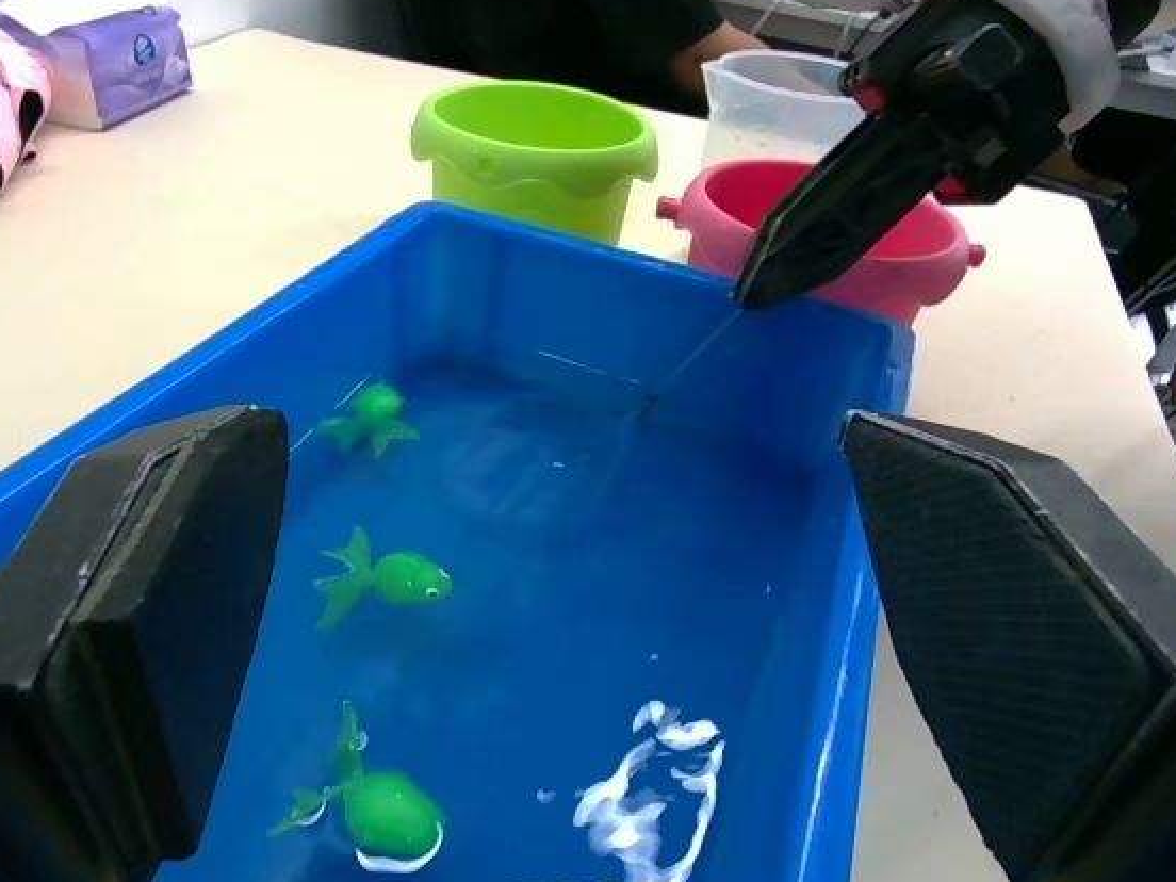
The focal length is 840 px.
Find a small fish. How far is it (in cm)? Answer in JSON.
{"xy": [401, 576], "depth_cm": 25.6}
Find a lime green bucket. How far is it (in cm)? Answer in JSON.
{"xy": [525, 150], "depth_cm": 34.2}
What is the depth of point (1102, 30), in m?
0.222
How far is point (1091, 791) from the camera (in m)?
0.061
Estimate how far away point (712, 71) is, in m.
0.439
